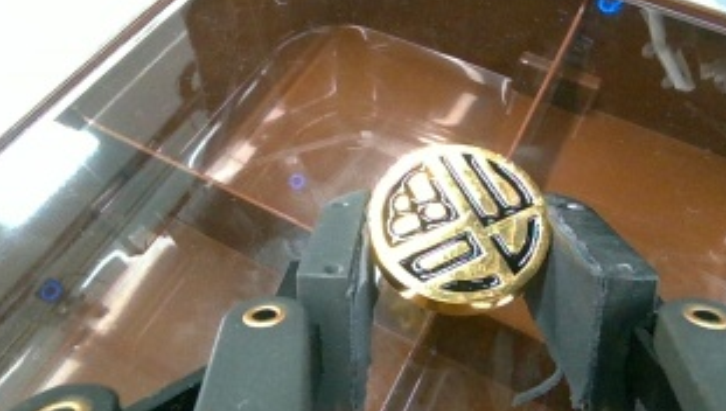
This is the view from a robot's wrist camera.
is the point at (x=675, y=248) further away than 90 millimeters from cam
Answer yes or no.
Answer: yes
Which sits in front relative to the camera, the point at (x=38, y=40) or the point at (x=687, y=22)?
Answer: the point at (x=687, y=22)
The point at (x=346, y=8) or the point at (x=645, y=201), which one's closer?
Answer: the point at (x=645, y=201)
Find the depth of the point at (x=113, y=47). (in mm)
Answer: 179 millimeters
